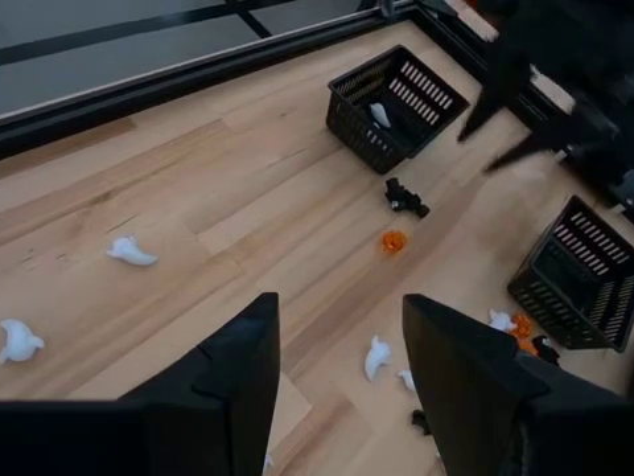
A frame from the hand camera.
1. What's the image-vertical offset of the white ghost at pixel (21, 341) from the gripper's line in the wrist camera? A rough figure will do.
4 in down
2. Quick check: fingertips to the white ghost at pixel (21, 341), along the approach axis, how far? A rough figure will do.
5 in
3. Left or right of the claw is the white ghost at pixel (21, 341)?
left
